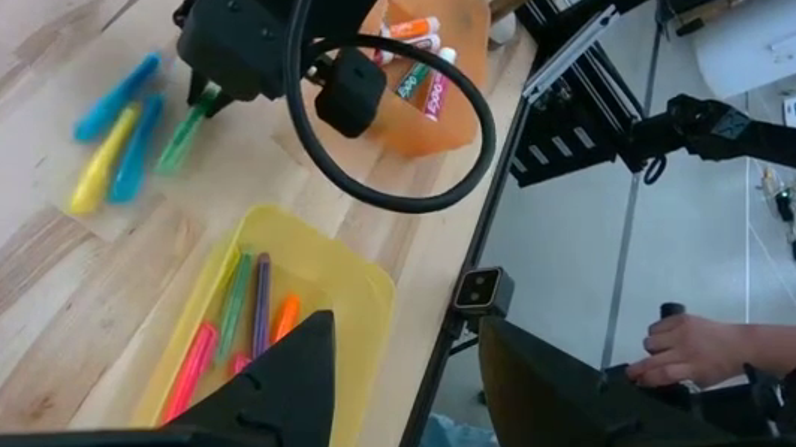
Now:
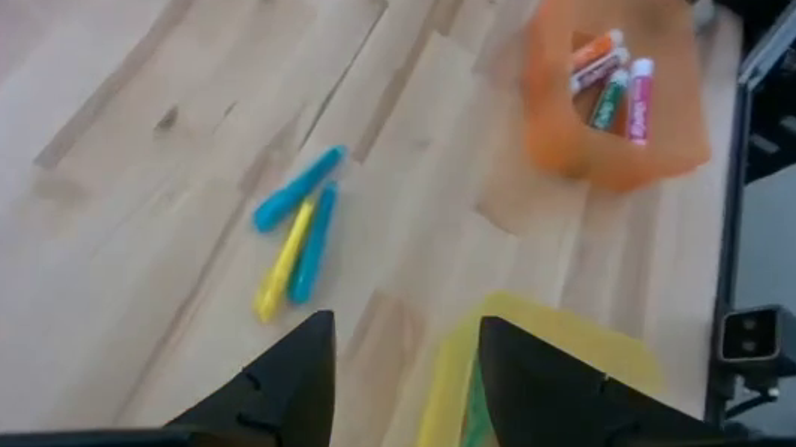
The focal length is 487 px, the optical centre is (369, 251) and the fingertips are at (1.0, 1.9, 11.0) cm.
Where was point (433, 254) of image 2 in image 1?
[223, 169]
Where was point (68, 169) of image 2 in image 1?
out of view
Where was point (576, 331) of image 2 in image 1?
[338, 256]
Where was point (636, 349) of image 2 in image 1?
[386, 279]
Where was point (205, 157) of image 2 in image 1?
out of view
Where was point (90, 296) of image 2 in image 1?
out of view
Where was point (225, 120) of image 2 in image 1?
out of view
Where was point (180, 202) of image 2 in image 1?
out of view
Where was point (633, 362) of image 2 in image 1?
[380, 288]
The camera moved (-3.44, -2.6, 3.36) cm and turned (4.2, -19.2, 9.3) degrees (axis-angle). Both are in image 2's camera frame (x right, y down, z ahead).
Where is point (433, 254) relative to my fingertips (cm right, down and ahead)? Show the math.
Match in image 1: (223, 169)
Lens distortion: small
Corrected for the turn = (223, 169) rotated by (-4.2, 19.2, -9.3) degrees = (382, 219)
Disparity in x = 382 - 433 = -51 px
Pixels from centre = 382 - 369 = 13 px
Depth = (focal length * move right - pixels from centre * move ahead) / disparity = (487 * (-3.44) - 13 * 3.36) / (-51) = (-1675.28 - 43.68) / (-51) = -1718.96 / (-51) = 33.7 cm
Right of the camera = (x - centre x) * depth / focal length = (433 - 369) * 33.7 / 487 = 4.4 cm
Down from the camera = (y - centre y) * depth / focal length = (254 - 251) * 33.7 / 487 = 0.2 cm
Offset = (right, down, depth) - fingertips = (4.4, 0.2, 33.7) - (1.0, 1.9, 11.0) = (3.4, -1.7, 22.7) cm
Would closing now pinch that exact spot? no
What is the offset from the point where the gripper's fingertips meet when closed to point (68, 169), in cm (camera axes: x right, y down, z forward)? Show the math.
Match in image 1: out of view, so can't triangulate
Depth by eye: about 28.8 cm
Right of the camera: about -18.1 cm
Down from the camera: about -4.9 cm
Offset = (right, down, depth) - fingertips = (-18.1, -4.9, 28.8) - (1.0, 1.9, 11.0) = (-19.1, -6.8, 17.8) cm
Would closing now pinch that exact spot? no
